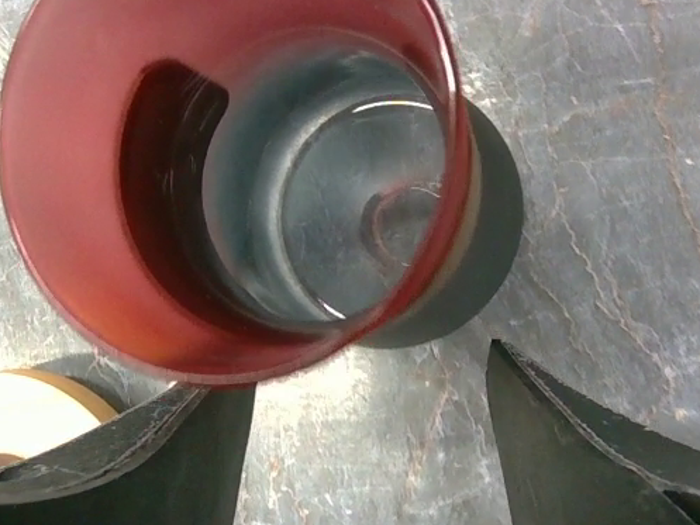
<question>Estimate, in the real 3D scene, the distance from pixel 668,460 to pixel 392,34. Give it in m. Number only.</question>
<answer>0.08</answer>
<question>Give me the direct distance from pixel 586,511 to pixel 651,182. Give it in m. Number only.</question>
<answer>0.14</answer>
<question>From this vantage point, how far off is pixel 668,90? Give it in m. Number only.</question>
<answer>0.19</answer>
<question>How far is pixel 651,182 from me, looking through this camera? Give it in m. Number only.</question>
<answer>0.19</answer>
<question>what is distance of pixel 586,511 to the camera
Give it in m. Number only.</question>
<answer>0.08</answer>
